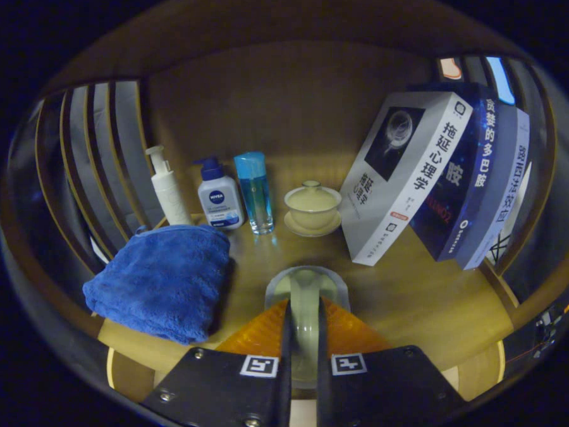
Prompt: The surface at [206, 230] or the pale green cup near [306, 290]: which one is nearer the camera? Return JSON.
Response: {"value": "pale green cup near [306, 290]"}

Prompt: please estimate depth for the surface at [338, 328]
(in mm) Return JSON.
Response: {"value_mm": 93}

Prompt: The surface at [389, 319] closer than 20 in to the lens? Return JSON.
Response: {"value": true}

